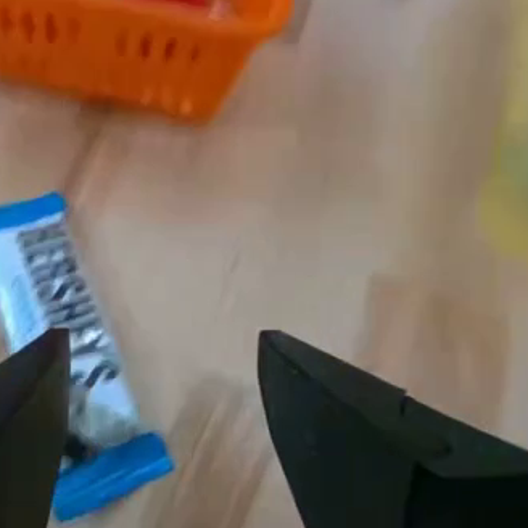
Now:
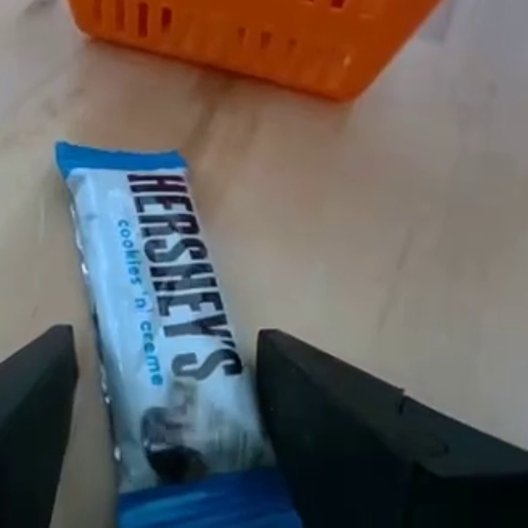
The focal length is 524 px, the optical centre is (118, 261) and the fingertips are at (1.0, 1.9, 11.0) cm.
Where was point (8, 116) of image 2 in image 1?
out of view
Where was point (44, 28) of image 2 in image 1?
out of view
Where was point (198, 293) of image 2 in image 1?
[82, 321]
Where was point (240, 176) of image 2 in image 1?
[113, 203]
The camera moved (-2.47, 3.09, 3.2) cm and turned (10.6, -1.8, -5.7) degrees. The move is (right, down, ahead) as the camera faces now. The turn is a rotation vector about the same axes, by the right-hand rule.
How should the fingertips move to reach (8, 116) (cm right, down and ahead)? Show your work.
Same point in image 1: out of view, so can't triangulate
Depth: about 13.1 cm
Right of the camera = (x - centre x) * depth / focal length = (8 - 118) * 13.1 / 524 = -2.8 cm
Down from the camera = (y - centre y) * depth / focal length = (116 - 261) * 13.1 / 524 = -3.6 cm
From the fingertips = (right, down, depth) - fingertips = (-2.8, -3.6, 13.1) - (1.0, 1.9, 11.0) = (-3.8, -5.5, 2.1) cm
Between the fingers? no
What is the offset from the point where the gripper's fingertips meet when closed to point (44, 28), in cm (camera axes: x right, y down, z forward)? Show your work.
Same point in image 1: out of view, so can't triangulate
Depth: about 14.7 cm
Right of the camera = (x - centre x) * depth / focal length = (44 - 118) * 14.7 / 524 = -2.1 cm
Down from the camera = (y - centre y) * depth / focal length = (28 - 261) * 14.7 / 524 = -6.5 cm
From the fingertips = (right, down, depth) - fingertips = (-2.1, -6.5, 14.7) - (1.0, 1.9, 11.0) = (-3.1, -8.4, 3.7) cm
Between the fingers? no
